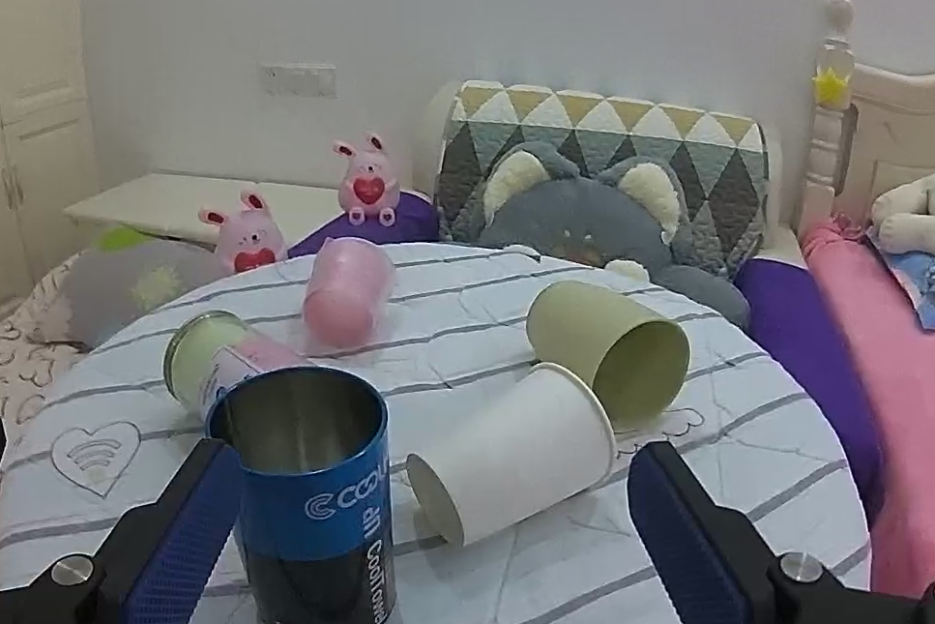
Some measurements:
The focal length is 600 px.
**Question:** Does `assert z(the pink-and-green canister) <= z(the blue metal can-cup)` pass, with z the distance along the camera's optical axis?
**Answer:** no

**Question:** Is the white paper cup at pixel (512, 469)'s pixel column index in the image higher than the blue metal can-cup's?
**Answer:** yes

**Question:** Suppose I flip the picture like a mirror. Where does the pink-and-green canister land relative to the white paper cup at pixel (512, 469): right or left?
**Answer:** right

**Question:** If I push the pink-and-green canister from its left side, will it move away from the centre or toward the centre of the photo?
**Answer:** toward the centre

